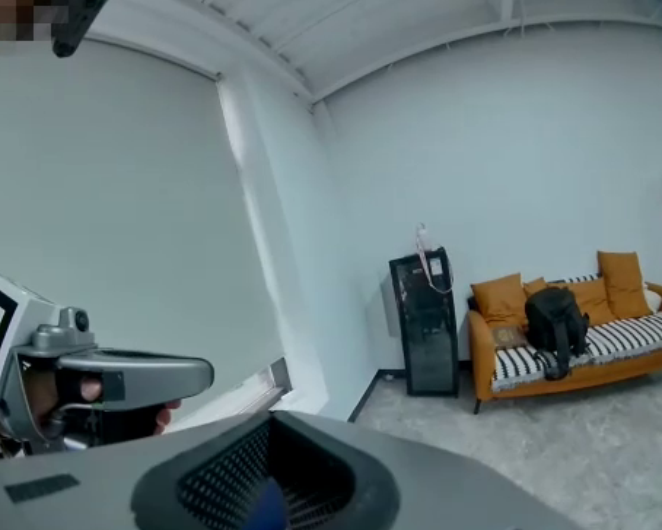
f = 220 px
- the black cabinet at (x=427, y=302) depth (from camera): 56.6 in
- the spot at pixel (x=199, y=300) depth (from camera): 30.4 in
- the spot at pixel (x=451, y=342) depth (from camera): 54.3 in
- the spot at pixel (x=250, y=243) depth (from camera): 43.9 in
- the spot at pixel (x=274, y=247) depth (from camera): 44.2 in
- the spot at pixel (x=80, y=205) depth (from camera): 17.2 in
